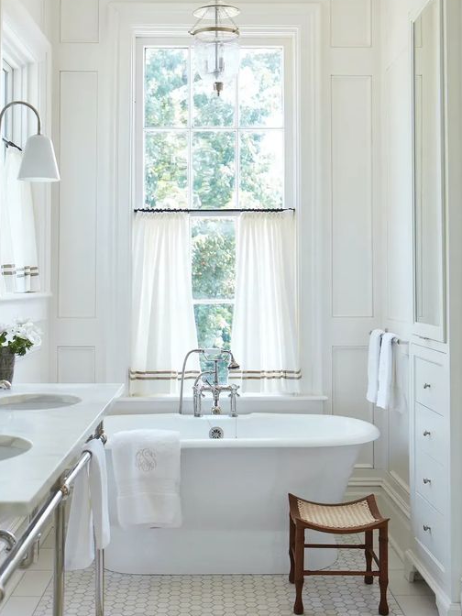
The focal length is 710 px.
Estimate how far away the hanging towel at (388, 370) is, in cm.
348.0
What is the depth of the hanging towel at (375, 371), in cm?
365.4
